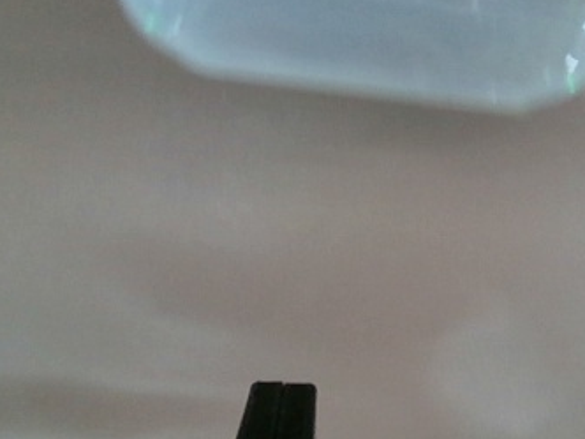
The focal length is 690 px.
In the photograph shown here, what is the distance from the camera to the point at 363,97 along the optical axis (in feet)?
0.963

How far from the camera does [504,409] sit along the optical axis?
496 mm

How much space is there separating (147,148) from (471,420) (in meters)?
0.328

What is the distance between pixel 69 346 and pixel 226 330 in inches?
4.03

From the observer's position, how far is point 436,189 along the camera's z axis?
13.14 inches

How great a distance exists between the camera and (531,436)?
526 millimetres

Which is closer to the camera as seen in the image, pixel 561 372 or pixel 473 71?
pixel 473 71

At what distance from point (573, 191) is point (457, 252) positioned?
0.070 m

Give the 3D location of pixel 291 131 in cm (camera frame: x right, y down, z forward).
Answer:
(0.0, -4.0, 31.0)

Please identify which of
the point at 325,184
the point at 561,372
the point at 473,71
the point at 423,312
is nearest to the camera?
the point at 473,71

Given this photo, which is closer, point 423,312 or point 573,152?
point 573,152

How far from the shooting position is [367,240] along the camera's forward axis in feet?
1.194

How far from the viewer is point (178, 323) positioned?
1.388 feet

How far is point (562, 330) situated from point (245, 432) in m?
0.332

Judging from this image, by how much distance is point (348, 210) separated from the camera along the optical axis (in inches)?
13.67

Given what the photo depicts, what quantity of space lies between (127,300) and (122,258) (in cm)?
3.8

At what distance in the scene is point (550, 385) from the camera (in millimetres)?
469

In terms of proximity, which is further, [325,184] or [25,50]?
[325,184]

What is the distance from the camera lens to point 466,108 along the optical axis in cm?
29.5

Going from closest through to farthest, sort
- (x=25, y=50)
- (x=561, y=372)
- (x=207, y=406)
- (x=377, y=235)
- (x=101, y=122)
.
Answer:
1. (x=25, y=50)
2. (x=101, y=122)
3. (x=377, y=235)
4. (x=561, y=372)
5. (x=207, y=406)

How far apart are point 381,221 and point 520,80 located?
0.483 feet

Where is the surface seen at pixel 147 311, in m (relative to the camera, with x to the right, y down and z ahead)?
(-0.086, 0.054, 0.415)

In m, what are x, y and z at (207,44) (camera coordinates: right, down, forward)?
(-0.023, -0.048, 0.187)
